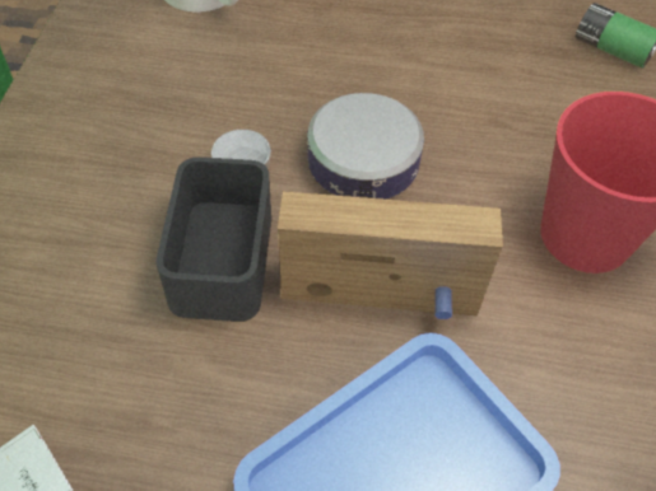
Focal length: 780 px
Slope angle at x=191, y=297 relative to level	90°
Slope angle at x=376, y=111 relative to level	0°
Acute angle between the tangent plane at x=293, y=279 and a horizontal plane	90°
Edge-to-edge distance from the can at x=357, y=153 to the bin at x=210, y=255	42mm
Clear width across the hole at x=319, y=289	17mm
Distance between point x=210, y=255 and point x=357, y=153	126mm
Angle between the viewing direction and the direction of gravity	34°
